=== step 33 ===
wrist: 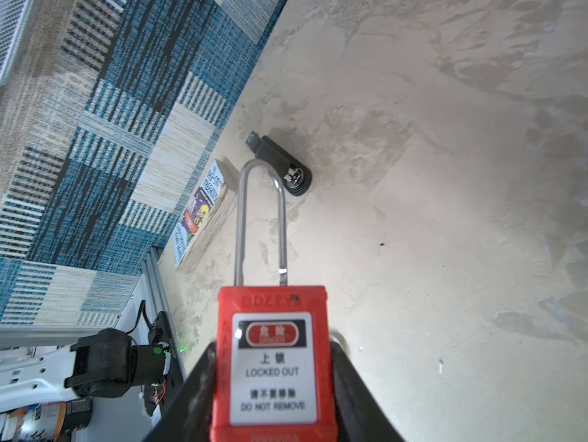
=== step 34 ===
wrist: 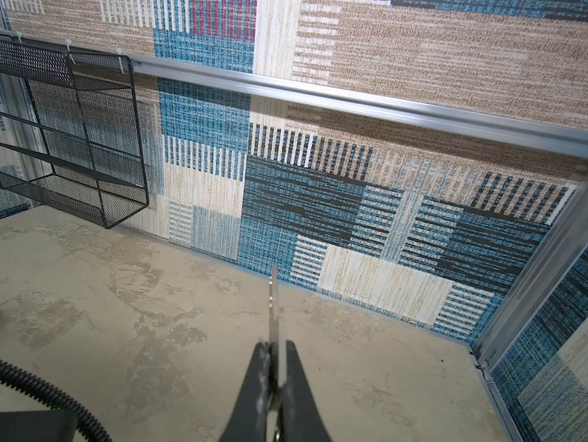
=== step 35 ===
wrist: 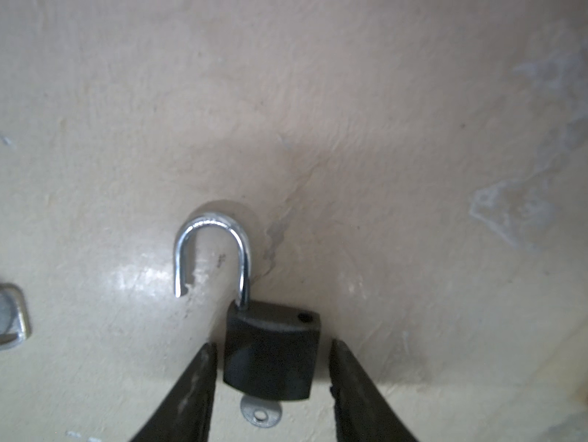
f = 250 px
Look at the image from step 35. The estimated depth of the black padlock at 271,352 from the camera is 8.3 centimeters.
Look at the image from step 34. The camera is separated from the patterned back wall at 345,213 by 52.4 centimeters.
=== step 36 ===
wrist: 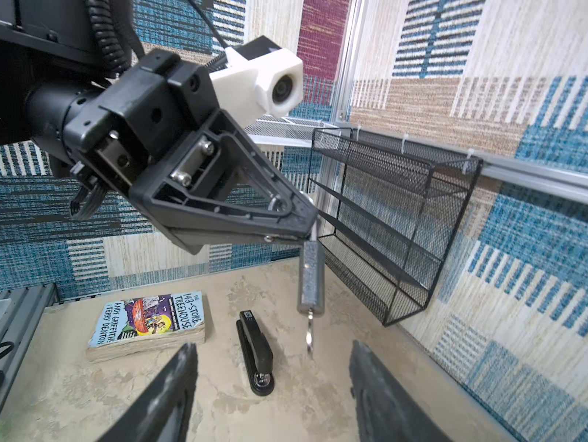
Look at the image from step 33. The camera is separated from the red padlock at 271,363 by 8.2 centimeters.
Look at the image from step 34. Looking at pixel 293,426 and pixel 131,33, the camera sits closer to pixel 293,426.
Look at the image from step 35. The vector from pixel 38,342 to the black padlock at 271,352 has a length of 9.2 centimeters.
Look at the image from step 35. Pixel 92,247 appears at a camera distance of 8.1 centimeters.
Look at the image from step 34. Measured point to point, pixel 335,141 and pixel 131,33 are 45.6 centimeters apart.
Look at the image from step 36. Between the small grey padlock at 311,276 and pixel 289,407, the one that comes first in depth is the small grey padlock at 311,276.
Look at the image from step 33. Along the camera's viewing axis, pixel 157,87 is 52.2 centimeters out.
